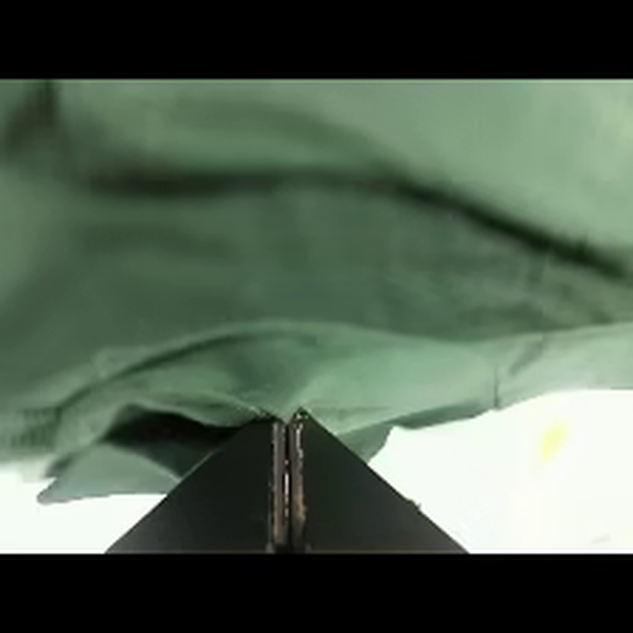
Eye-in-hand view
The 3D distance between the surface at <560, 428> and the surface at <572, 524> comes to 116 millimetres.
Comparing the surface at <614, 464> with the surface at <504, 490>, the nearer to the camera is the surface at <504, 490>.
The camera is separated from the surface at <623, 447> by 557 millimetres.
The picture puts the surface at <572, 524> at a depth of 556 millimetres.
The camera depth at the surface at <560, 428> is 490 millimetres.
The camera is separated from the surface at <501, 535> by 495 millimetres.
